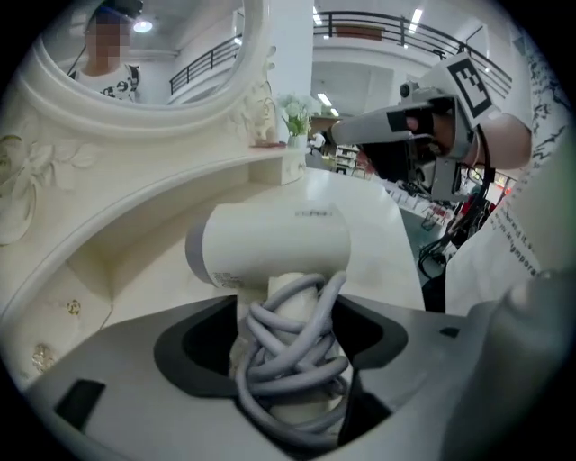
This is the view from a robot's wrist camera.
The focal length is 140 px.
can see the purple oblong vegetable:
False.
dryer pixel:
(274, 244)
